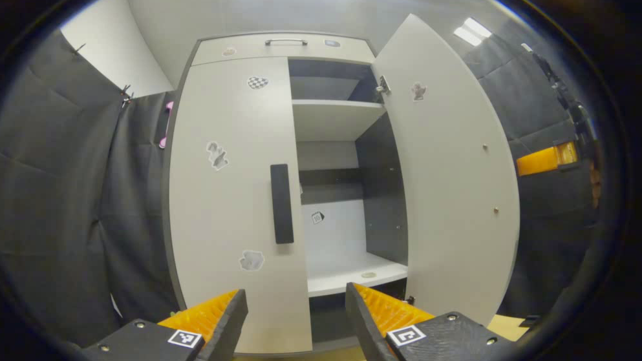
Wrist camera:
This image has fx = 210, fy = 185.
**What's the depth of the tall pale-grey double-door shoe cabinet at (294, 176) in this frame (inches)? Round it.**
12 inches

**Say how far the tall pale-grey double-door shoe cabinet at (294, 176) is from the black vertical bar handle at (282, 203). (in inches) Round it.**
2 inches

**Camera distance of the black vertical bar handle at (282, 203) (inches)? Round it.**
10 inches

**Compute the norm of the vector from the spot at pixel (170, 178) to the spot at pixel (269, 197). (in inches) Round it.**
7 inches

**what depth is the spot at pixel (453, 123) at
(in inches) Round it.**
11 inches

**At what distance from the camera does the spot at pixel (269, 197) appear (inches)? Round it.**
11 inches

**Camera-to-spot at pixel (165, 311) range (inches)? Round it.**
21 inches

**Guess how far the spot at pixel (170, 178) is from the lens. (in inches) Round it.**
11 inches

